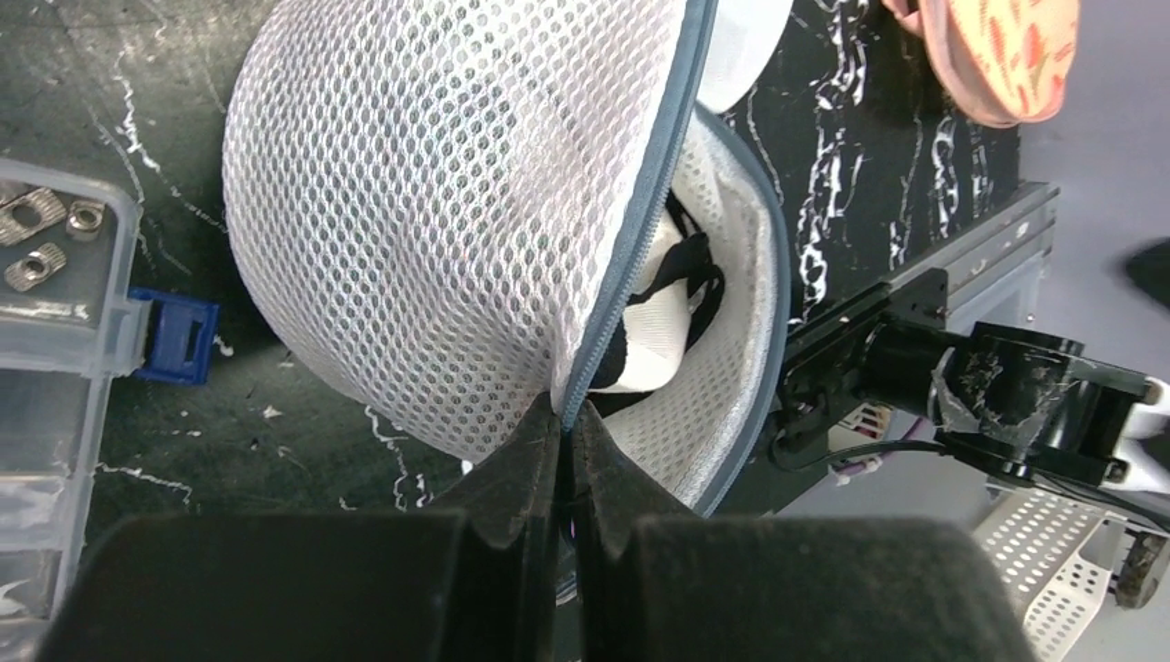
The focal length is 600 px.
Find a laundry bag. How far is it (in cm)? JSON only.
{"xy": [465, 141], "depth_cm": 12.9}
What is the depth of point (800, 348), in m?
0.397
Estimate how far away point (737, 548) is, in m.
0.033
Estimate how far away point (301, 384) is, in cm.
22.9
